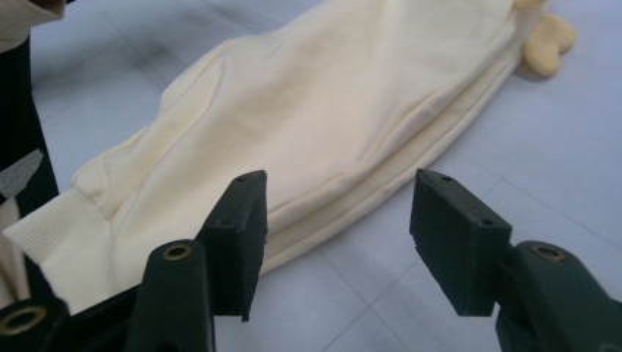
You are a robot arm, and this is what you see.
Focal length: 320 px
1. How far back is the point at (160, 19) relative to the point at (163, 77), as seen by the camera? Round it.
7cm
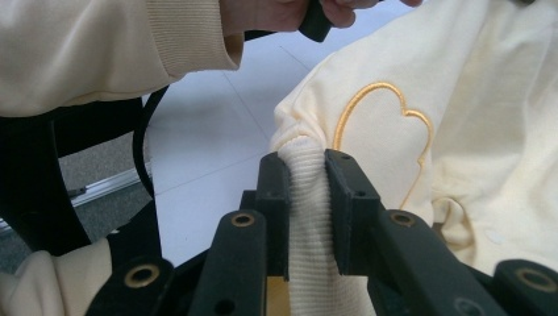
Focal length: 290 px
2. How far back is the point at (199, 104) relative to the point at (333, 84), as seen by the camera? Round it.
16cm
